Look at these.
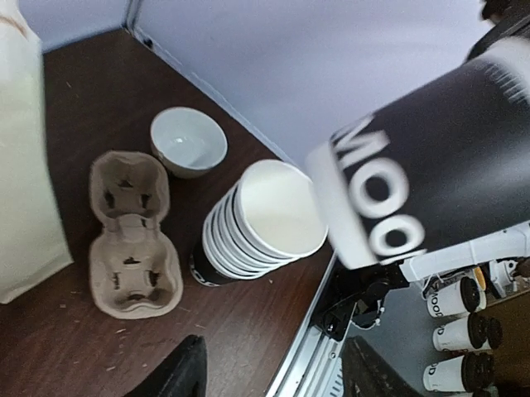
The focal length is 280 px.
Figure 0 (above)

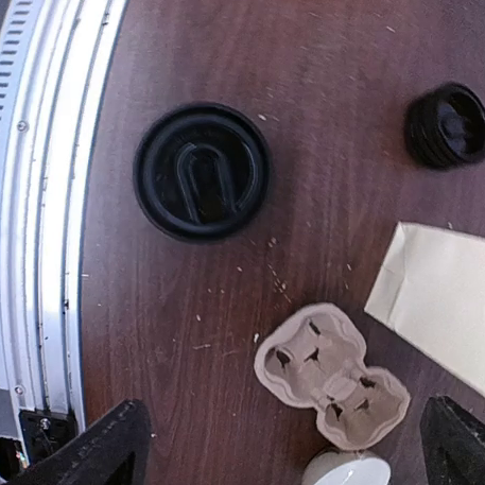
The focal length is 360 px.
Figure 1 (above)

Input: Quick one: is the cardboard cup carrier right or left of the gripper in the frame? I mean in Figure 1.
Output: Right.
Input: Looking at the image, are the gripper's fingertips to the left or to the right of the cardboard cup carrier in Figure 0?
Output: Right.
